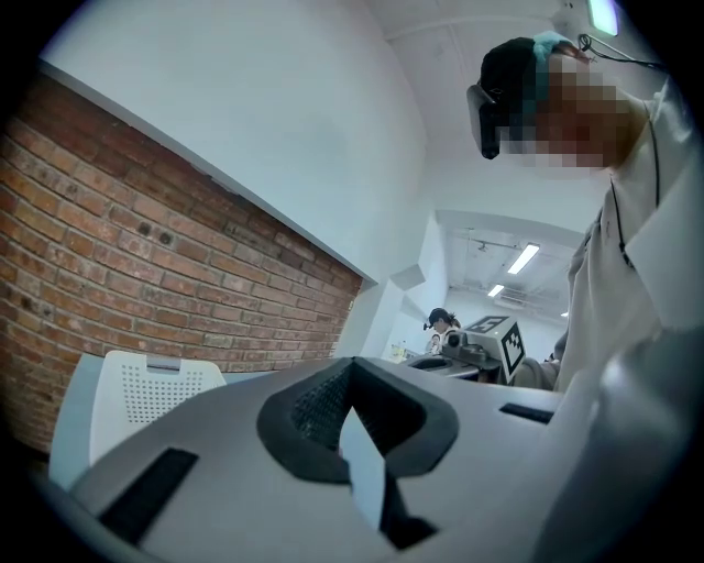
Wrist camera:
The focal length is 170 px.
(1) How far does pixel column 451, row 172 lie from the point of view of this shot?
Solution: Maybe 1.196 m.
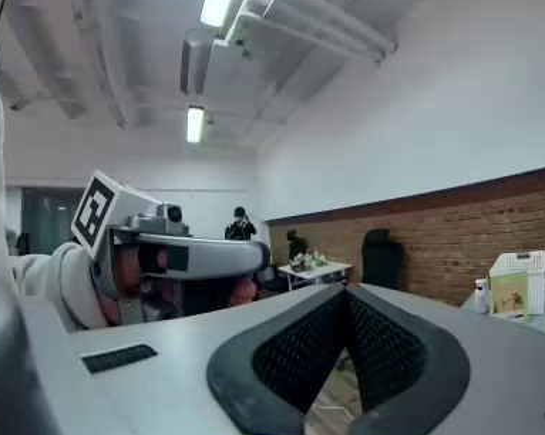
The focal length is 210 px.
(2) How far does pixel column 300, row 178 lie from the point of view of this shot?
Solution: Maybe 3.105 m.
